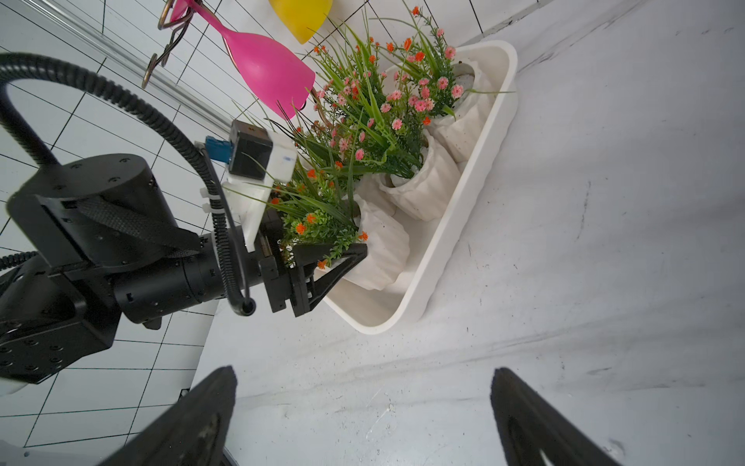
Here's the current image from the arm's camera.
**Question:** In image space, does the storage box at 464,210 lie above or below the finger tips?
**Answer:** In the photo, the storage box at 464,210 is above the finger tips.

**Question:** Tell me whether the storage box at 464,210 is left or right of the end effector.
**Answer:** Pretty sure it's right.

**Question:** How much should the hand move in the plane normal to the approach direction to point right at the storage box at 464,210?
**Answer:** Go 0.112 m right and 0.022 m down.

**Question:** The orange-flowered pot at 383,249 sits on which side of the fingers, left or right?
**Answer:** Right, as far as I can tell.

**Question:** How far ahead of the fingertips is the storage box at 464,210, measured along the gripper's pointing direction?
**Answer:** 0.210 m along the approach axis.

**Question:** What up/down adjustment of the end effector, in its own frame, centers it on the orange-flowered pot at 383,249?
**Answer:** The gripper should go 0.062 m down.

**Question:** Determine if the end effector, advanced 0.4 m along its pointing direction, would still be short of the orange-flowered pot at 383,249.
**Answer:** No

